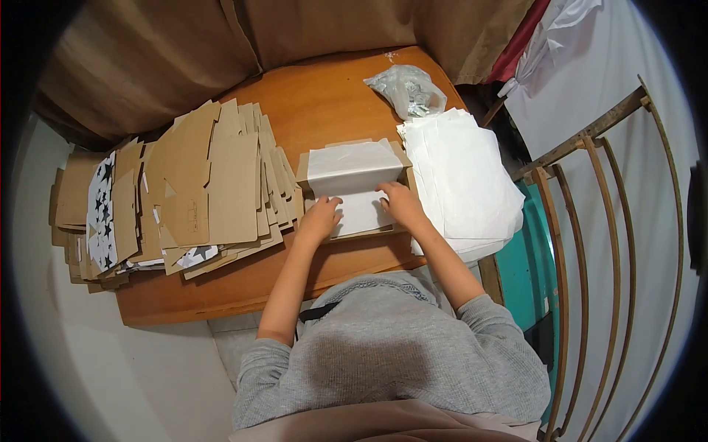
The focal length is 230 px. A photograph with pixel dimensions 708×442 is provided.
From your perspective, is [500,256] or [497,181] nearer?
[497,181]

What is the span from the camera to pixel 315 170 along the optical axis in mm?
503

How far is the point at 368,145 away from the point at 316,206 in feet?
0.779

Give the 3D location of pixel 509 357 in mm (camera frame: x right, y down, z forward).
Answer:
(168, 156, 176)

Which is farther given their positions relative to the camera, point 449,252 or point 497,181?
point 497,181

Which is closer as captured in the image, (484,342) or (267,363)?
(484,342)

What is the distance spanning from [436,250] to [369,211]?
0.225 metres

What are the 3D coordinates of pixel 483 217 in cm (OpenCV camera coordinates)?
(33.3, -0.2, 54.4)

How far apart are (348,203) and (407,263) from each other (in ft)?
0.711

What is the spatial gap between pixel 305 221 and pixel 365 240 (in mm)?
186

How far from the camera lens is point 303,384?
0.188 metres

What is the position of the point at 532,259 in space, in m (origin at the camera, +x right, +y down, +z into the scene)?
(0.698, 0.166, 0.707)

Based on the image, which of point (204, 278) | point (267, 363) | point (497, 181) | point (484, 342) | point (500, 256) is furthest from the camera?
point (500, 256)

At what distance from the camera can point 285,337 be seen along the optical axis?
0.351 m

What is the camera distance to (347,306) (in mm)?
337

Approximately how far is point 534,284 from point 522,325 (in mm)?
173

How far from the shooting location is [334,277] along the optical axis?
0.549 m

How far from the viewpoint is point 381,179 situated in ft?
1.964

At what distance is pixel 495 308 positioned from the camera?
0.294m

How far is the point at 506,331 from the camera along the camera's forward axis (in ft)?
0.803

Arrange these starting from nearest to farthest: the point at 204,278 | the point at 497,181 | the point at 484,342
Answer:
the point at 484,342, the point at 204,278, the point at 497,181

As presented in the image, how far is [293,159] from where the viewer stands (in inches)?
22.63

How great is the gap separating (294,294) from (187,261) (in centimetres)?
31.2
